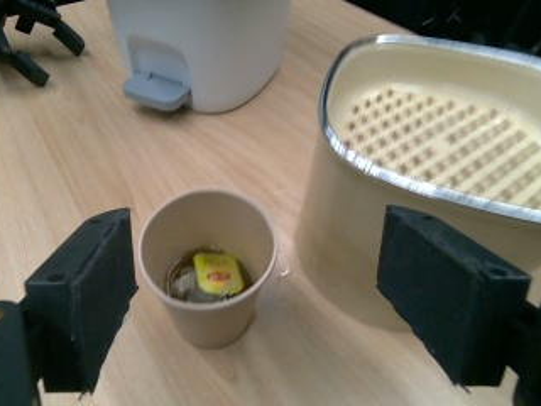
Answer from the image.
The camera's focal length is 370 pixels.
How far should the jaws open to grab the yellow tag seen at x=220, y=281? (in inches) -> ~1.0 in
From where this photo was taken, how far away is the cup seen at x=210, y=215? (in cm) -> ~22.5 cm
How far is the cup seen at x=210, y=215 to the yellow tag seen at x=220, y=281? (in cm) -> ~4.1 cm
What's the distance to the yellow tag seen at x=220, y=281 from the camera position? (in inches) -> ~9.0 in
